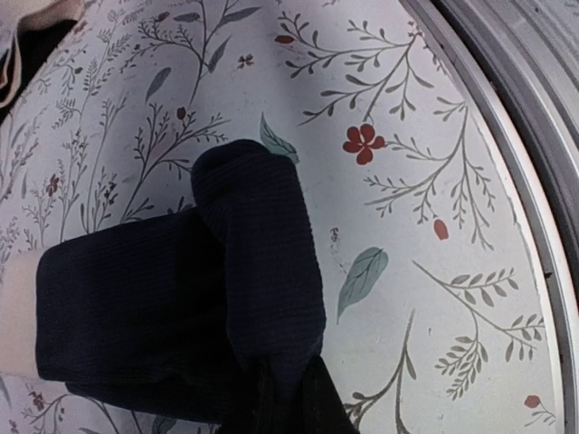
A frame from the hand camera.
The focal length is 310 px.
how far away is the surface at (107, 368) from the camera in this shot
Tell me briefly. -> Roughly 103 millimeters.
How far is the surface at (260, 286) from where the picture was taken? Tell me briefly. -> Close to 88 millimeters.
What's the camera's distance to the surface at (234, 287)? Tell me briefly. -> 90 millimeters.
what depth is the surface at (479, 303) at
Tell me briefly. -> 101 millimeters.
